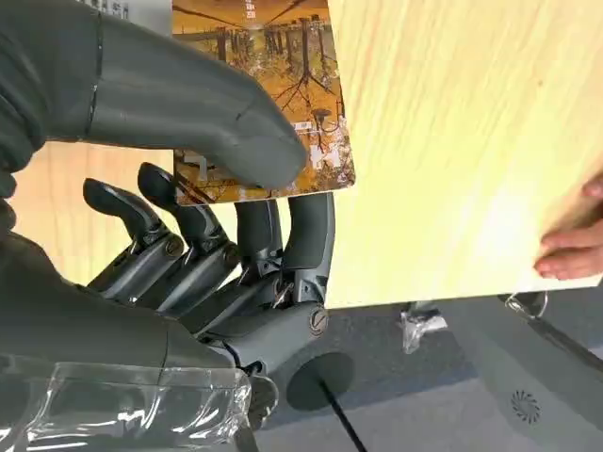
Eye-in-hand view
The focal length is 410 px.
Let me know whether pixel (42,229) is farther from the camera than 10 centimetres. Yes
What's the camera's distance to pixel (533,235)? Roughly 40.5 centimetres.
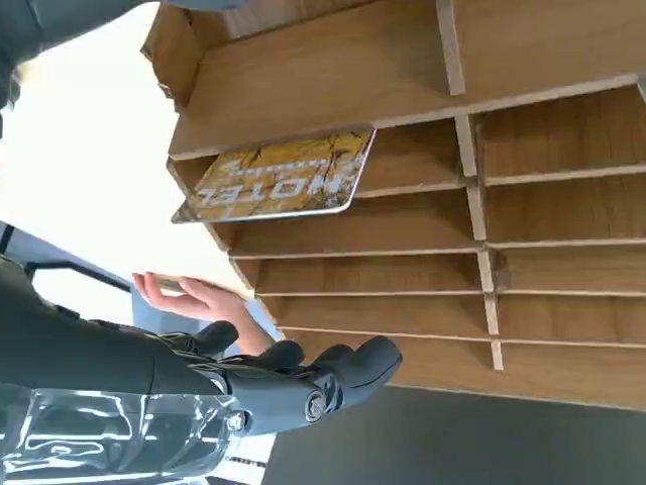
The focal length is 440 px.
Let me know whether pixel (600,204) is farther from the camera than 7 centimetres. Yes
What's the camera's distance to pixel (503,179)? Roughly 12.9 centimetres.
